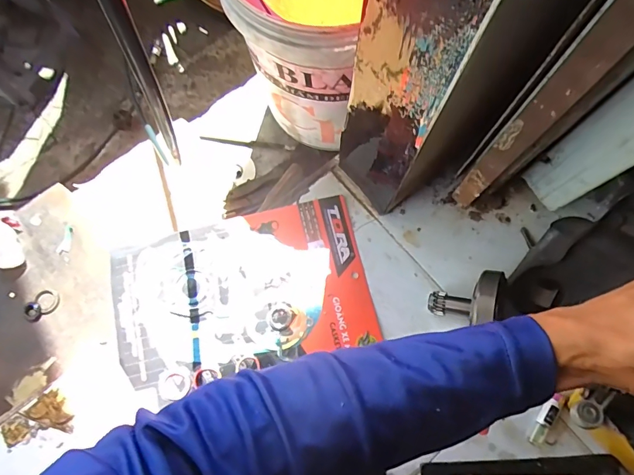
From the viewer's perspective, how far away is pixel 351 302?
0.603 metres

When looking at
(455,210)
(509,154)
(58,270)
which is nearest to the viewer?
(509,154)

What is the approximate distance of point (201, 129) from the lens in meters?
0.812

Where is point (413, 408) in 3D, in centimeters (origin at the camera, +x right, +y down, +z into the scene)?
(5.1, 9.1, 22.4)

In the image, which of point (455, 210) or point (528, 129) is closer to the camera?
point (528, 129)

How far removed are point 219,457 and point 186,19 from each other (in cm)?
128.9

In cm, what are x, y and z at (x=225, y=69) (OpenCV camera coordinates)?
(-25.5, -47.1, 117.6)

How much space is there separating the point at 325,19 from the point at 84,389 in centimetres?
60.2

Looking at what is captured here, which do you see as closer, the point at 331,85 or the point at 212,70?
the point at 331,85

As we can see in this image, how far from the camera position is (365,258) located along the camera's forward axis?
2.052 ft

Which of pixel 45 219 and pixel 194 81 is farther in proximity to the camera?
pixel 194 81

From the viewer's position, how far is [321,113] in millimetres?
662

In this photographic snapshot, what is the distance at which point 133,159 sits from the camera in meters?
0.813

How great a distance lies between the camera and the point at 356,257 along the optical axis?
0.627m

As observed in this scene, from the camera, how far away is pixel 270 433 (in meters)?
0.219

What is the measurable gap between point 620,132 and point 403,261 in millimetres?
302

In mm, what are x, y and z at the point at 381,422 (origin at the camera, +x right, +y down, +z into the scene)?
(35, 99, 223)

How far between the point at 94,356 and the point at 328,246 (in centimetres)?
36.8

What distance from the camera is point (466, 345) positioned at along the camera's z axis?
0.232m

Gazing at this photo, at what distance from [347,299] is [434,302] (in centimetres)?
12.0

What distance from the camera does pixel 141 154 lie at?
81.8cm

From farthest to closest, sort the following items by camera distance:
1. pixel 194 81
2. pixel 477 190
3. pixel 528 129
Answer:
pixel 194 81
pixel 477 190
pixel 528 129

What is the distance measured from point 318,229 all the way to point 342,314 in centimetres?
13.2
